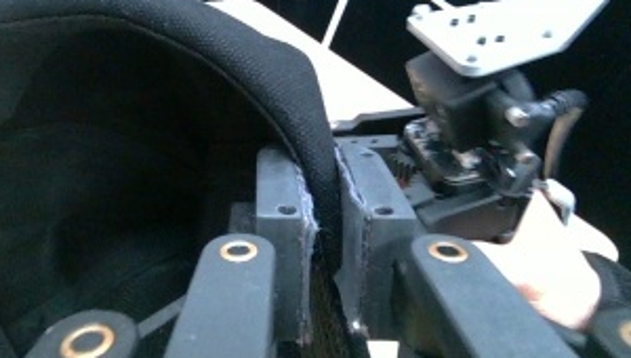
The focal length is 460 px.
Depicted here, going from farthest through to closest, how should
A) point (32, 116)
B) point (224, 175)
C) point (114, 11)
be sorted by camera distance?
point (224, 175) → point (32, 116) → point (114, 11)

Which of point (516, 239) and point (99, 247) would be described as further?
point (516, 239)

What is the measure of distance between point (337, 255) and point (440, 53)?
13.1 centimetres

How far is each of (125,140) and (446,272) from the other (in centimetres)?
15.2

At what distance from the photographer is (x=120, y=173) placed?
18.5cm

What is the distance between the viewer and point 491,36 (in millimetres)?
195

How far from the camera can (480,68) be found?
18.8 cm

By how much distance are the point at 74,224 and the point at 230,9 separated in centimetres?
56.0

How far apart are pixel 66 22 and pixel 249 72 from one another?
0.143ft

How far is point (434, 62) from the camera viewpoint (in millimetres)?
207

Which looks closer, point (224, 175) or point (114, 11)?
point (114, 11)

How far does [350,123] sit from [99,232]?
0.443ft

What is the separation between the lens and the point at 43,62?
0.430ft

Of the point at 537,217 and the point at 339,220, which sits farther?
the point at 537,217

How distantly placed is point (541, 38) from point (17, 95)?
0.198m

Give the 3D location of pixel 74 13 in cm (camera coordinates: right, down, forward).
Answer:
(-5.1, -3.5, 9.1)

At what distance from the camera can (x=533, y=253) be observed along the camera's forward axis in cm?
21.3

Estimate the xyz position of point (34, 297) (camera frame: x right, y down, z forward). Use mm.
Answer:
(-108, 46, 168)

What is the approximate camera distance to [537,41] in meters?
0.193

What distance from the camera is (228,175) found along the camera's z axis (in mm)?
203

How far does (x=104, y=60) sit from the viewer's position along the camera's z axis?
0.152 meters

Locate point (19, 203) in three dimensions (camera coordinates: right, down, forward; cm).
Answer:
(-11.2, 0.9, 16.2)

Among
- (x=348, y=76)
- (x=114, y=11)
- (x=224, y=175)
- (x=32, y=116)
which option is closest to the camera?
(x=114, y=11)
